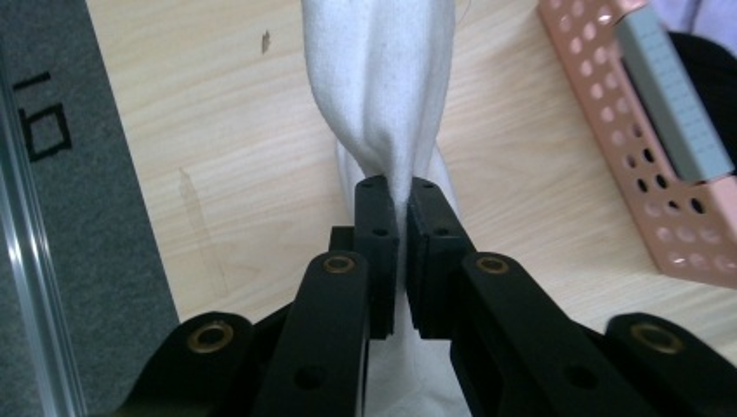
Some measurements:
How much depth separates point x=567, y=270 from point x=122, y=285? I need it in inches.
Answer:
25.5 in
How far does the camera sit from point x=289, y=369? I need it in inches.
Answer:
2.0 in
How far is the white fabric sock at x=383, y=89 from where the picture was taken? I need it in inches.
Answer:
3.9 in
